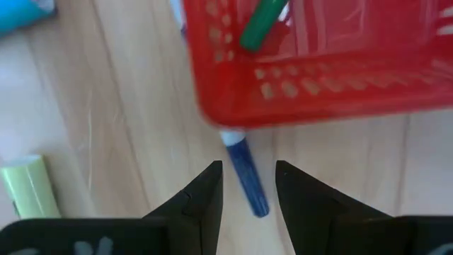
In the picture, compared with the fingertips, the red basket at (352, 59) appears higher.
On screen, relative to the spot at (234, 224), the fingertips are higher.
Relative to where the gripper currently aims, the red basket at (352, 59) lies 4.7 cm to the right and 4.8 cm up.
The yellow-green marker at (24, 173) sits 12.2 cm from the gripper's fingertips.
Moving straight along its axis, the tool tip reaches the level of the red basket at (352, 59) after 1.3 cm.
